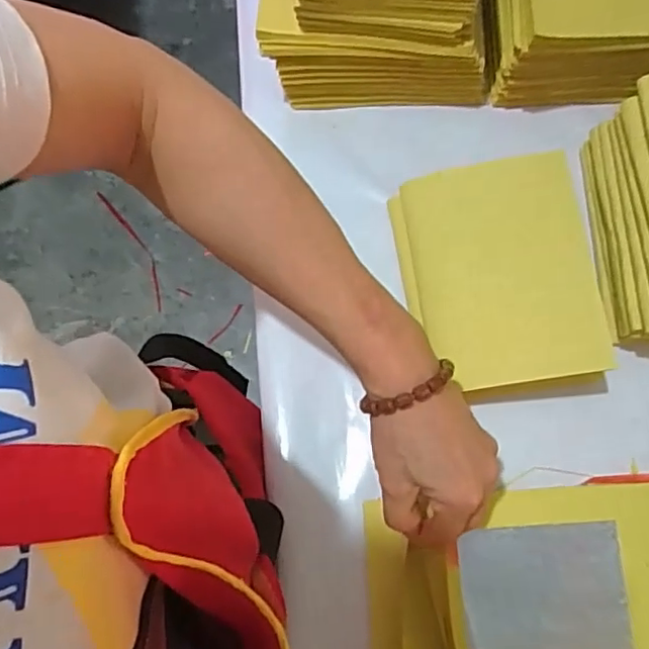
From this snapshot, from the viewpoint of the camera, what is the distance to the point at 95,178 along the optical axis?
4.914ft

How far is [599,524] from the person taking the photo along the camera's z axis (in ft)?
1.264

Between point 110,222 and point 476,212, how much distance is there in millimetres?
1280

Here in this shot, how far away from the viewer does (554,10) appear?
15.99 inches

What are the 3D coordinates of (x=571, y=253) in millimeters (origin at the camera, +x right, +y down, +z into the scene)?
(160, -46, 382)

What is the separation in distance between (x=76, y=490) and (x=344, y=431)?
0.912 feet

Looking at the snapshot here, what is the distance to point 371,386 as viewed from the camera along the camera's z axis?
312mm

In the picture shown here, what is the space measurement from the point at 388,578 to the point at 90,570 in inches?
10.43

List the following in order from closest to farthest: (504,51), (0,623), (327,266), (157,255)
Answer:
(0,623) → (327,266) → (504,51) → (157,255)

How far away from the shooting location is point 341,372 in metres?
0.438

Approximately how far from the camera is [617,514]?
387 millimetres

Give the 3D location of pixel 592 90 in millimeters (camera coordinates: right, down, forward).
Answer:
(214, -185, 477)

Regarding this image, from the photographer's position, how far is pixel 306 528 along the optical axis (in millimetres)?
418

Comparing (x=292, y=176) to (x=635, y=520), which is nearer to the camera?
(x=292, y=176)

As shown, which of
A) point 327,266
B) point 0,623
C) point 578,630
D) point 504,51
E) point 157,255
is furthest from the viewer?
point 157,255

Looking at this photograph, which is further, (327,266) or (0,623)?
(327,266)

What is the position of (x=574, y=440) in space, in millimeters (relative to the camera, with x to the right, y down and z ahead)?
(179, 83, 413)

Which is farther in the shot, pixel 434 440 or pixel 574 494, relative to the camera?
pixel 574 494

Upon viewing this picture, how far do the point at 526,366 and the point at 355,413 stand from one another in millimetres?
125

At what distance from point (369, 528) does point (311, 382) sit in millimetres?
111

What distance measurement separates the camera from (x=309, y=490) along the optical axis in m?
0.415

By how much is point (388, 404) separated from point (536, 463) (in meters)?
0.165

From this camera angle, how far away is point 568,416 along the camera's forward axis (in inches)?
16.51
